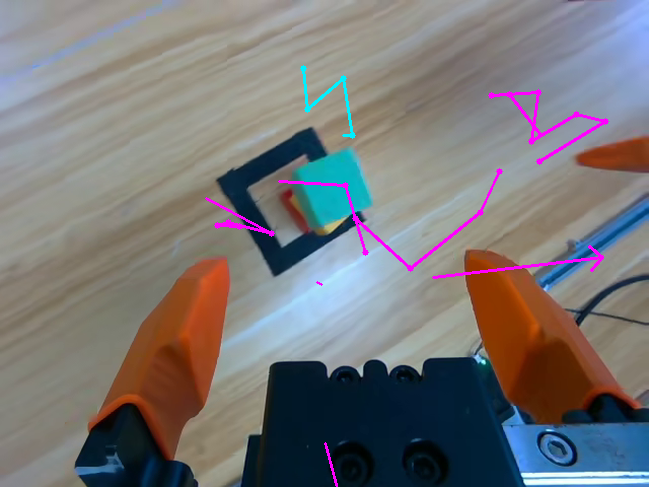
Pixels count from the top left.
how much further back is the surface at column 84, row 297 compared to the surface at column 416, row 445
273 millimetres.

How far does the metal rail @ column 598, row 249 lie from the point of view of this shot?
416 millimetres.

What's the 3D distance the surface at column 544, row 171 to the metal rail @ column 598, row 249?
99 millimetres.

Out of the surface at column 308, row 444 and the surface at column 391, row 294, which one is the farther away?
The surface at column 391, row 294.

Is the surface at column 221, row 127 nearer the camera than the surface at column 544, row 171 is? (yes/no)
Yes.

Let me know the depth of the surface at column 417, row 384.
75 millimetres.

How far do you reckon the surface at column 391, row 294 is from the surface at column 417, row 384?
319 millimetres.

